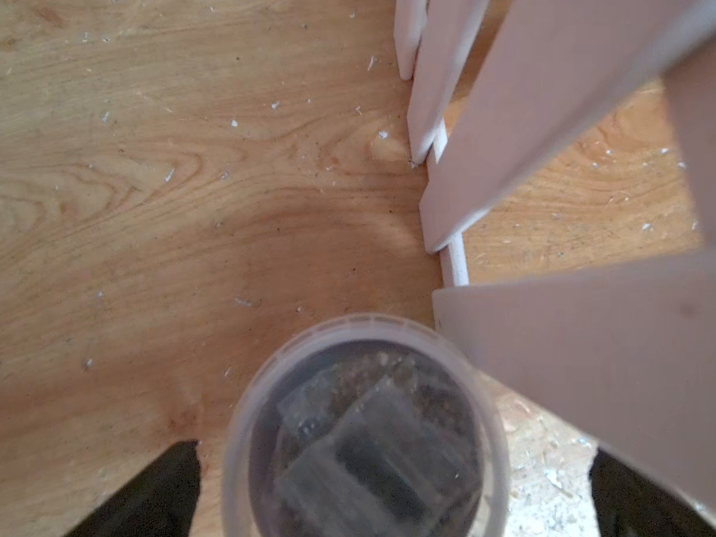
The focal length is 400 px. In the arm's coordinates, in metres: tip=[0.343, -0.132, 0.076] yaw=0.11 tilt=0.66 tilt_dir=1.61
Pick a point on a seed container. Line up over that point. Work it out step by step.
Seed container: pixel (367, 462)
Where the gripper would land: (390, 456)
Offset right in the image ≈ -0.006 m
Offset up in the image ≈ -0.001 m
Image right, in the arm's axes = (cos(yaw), sin(yaw)) = (cos(0.11), sin(0.11)) = (0.994, 0.110)
Image up, in the arm's axes = (-sin(yaw), cos(yaw)) = (-0.110, 0.994)
Move = offset right × image right + offset up × image up = -0.006 × (0.994, 0.110) + (-0.001) × (-0.110, 0.994) = (-0.006, -0.002) m
Target = tip + move = (0.343, -0.132) + (-0.006, -0.002) = (0.337, -0.134) m
Distance to move = √((-0.006)² + (-0.002)²) = 0.006 m
Lined up before moving (within 0.02 m)? 0.006 < 0.02, so yes
